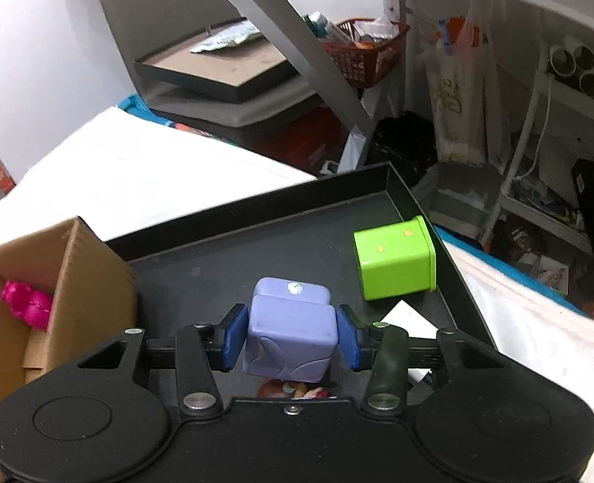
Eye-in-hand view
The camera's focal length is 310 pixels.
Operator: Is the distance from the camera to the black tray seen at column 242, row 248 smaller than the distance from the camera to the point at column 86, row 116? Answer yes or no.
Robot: Yes.
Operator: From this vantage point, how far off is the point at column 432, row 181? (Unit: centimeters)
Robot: 65.9 cm.
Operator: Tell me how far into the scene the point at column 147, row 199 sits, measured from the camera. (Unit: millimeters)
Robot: 331 mm.
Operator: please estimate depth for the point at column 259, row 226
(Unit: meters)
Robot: 0.271 m.
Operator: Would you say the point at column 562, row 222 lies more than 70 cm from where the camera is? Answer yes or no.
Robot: No.
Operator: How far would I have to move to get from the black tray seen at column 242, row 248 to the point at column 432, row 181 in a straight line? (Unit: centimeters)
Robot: 55.2 cm.
